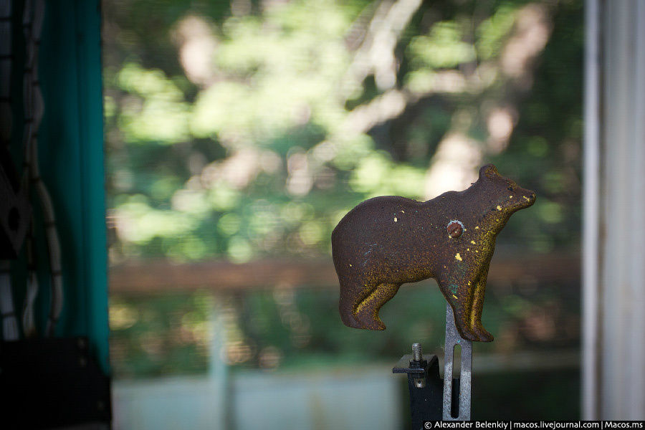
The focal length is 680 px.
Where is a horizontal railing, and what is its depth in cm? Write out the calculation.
Position in the image: (303, 274)
Endpoints: (110, 278), (579, 267)
Size in pixels = √((579 - 110)² + (278 - 267)²) = 469 px
Actual size ≈ 130.0 cm
Depth = focal length · actual size / size in pixels = 680 · 130.0 / 469 = 188.5 cm
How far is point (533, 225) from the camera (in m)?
2.004
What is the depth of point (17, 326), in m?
1.272
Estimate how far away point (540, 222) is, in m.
2.008
